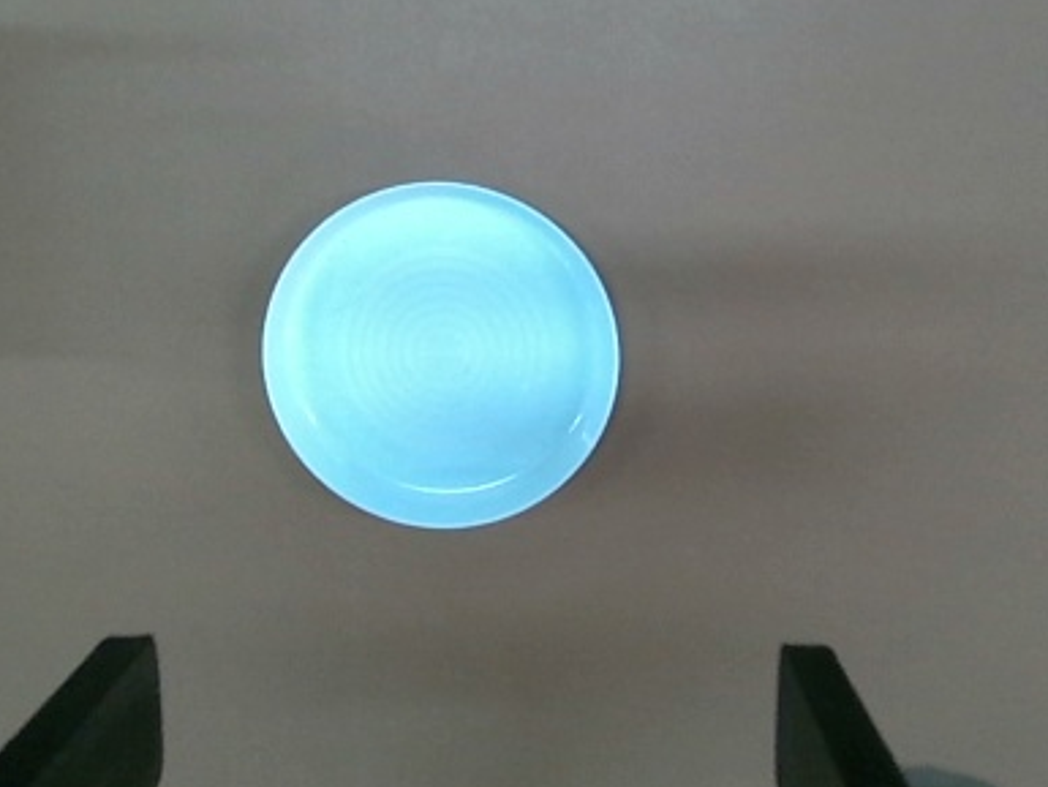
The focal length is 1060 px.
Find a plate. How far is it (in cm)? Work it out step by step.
Location: (442, 339)
Opposite edges: (262, 355), (619, 355)
Span in the image = 619 - 262 = 357 px
True span ~ 18.7 cm
Distance from the camera = focal length * true span / span in the image = 1060 * 18.7 / 357 = 55.5 cm
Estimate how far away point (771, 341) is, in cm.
56.0
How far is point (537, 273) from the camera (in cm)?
55.2
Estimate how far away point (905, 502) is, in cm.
57.5
